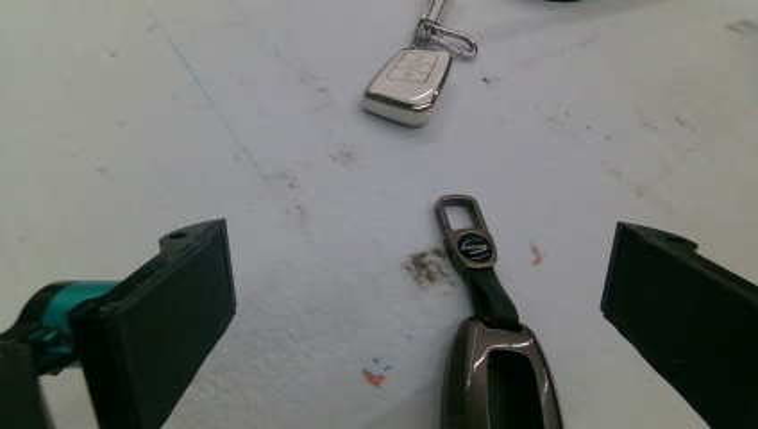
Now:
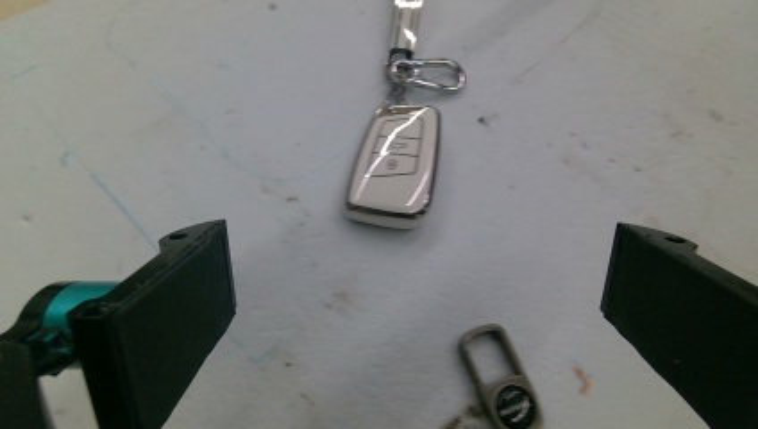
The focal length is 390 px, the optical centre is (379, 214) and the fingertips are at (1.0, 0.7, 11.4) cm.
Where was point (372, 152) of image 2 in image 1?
[394, 66]
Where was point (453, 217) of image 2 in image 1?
[449, 130]
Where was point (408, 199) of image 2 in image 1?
[415, 96]
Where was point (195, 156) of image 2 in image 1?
[253, 49]
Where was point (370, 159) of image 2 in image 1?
[391, 70]
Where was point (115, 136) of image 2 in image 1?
[194, 24]
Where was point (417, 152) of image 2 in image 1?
[429, 72]
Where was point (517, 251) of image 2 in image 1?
[497, 162]
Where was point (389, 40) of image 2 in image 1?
[422, 15]
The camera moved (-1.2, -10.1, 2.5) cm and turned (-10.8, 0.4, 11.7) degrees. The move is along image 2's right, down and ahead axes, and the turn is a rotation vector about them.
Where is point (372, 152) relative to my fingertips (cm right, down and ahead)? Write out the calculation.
Same point in image 1: (394, 66)
Lens distortion: small
With the camera's turn undone = (394, 66) rotated by (10.8, -0.4, -11.7) degrees = (351, -25)
Parallax in y = -25 - 152 = -177 px
Pixels from centre = -25 - 214 = -239 px
Depth = (focal length * move down - pixels from centre * move ahead) / parallax = (390 * (-10.1) - (-239) * 2.5) / (-177) = (-3939 - (-597.5)) / (-177) = -3341.5 / (-177) = 18.9 cm
Right of the camera = (x - centre x) * depth / focal length = (372 - 379) * 18.9 / 390 = -0.3 cm
Down from the camera = (y - centre y) * depth / focal length = (152 - 214) * 18.9 / 390 = -3.0 cm
From the fingertips = (right, down, depth) - fingertips = (-0.3, -3.0, 18.9) - (1.0, 0.7, 11.4) = (-1.3, -3.7, 7.5) cm
Between the fingers? no
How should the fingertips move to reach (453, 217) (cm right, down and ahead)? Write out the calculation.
Same point in image 1: (449, 130)
Lens distortion: small
With the camera's turn undone = (449, 130) rotated by (10.8, -0.4, -11.7) degrees = (423, 36)
Parallax in y = 36 - 217 = -181 px
Pixels from centre = 36 - 214 = -178 px
Depth = (focal length * move down - pixels from centre * move ahead) / parallax = (390 * (-10.1) - (-178) * 2.5) / (-181) = (-3939 - (-445)) / (-181) = -3494 / (-181) = 19.3 cm
Right of the camera = (x - centre x) * depth / focal length = (453 - 379) * 19.3 / 390 = 3.7 cm
Down from the camera = (y - centre y) * depth / focal length = (217 - 214) * 19.3 / 390 = 0.1 cm
From the fingertips = (right, down, depth) - fingertips = (3.7, 0.1, 19.3) - (1.0, 0.7, 11.4) = (2.7, -0.6, 7.9) cm
Between the fingers? no
